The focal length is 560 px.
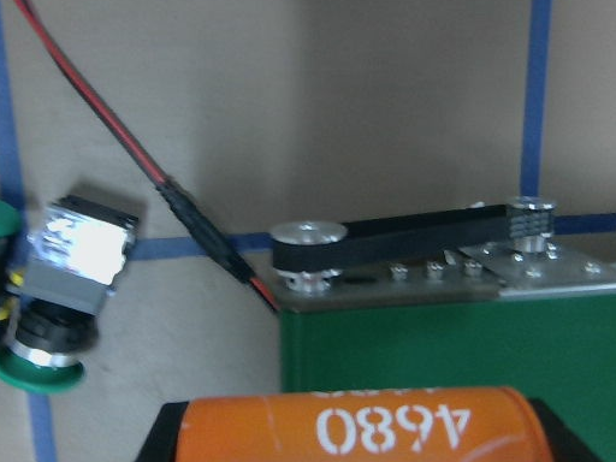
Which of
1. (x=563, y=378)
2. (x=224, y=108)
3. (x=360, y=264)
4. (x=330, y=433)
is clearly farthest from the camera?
(x=224, y=108)

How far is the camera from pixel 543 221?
23.4 centimetres

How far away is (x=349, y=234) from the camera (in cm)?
20.3

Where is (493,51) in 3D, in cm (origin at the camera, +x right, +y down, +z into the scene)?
(8.6, -8.3, 25.6)

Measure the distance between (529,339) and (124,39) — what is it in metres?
0.20

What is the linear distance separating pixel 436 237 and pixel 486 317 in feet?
0.11

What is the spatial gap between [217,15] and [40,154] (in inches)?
3.83

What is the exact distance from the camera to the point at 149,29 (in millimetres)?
233

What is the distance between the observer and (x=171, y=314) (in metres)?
0.27

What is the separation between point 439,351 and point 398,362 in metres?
0.02

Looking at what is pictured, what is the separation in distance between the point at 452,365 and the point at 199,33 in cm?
17.0

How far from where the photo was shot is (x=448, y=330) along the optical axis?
0.21 metres

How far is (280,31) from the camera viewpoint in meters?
0.24

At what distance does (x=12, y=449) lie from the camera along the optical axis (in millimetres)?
271

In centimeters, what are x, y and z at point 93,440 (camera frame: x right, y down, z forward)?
(-10.5, 10.3, 27.6)

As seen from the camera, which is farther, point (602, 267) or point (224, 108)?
point (224, 108)

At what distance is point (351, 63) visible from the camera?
0.814ft

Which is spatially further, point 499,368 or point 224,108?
point 224,108

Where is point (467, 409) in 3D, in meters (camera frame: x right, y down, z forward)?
(0.034, 0.038, 0.119)

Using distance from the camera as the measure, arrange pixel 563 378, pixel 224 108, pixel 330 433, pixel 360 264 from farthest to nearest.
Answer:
1. pixel 224 108
2. pixel 563 378
3. pixel 360 264
4. pixel 330 433

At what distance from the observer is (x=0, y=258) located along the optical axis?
0.23 m

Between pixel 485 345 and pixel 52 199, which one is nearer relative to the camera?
pixel 485 345

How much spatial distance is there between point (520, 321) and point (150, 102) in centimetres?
17.5
